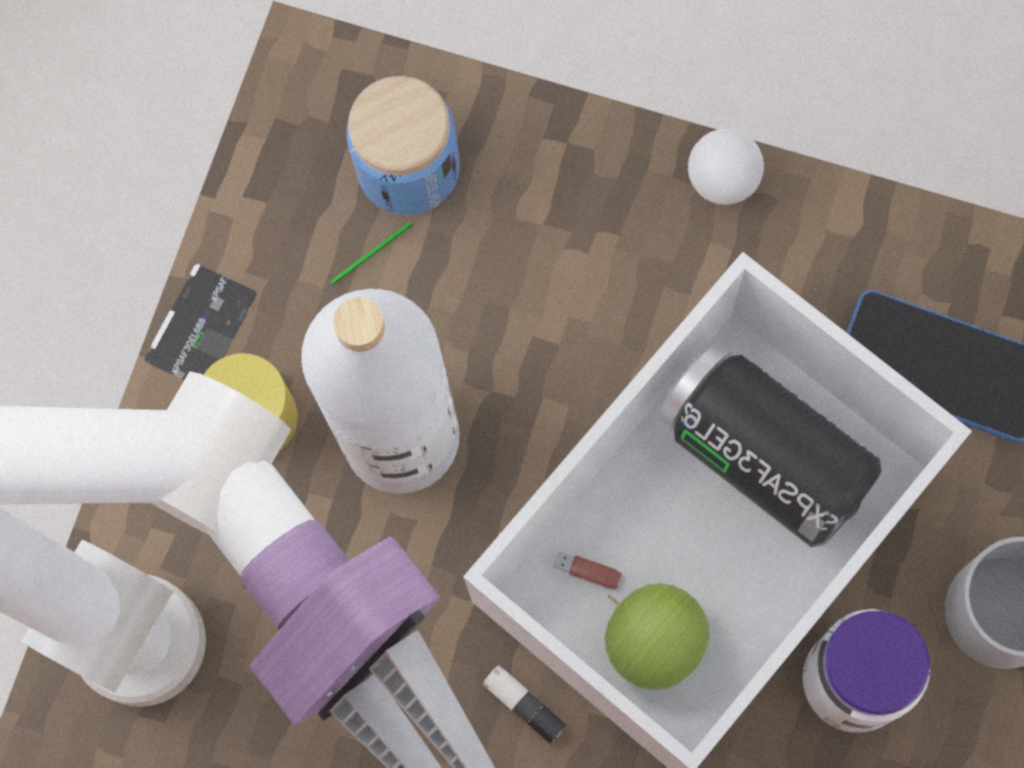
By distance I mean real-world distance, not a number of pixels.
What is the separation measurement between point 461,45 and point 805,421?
1.13m

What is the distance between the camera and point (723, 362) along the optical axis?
4.625 feet

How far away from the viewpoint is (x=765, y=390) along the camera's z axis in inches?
55.04

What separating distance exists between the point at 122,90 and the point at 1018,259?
4.058 feet

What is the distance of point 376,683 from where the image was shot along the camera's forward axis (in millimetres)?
1198

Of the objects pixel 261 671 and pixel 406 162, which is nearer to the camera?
pixel 261 671

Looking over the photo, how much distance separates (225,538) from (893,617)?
461 millimetres

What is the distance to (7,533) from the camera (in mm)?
1174

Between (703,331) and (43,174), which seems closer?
(703,331)

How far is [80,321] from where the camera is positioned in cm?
232.8

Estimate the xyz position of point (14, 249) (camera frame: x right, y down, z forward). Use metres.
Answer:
(-0.580, -0.157, 2.352)

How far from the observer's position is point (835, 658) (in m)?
1.35

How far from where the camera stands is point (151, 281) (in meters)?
2.34

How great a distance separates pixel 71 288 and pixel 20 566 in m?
1.19

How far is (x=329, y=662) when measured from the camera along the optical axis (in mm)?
1154

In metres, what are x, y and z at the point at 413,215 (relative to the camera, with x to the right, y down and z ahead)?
(-0.076, -0.130, 1.556)

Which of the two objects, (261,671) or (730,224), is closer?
(261,671)
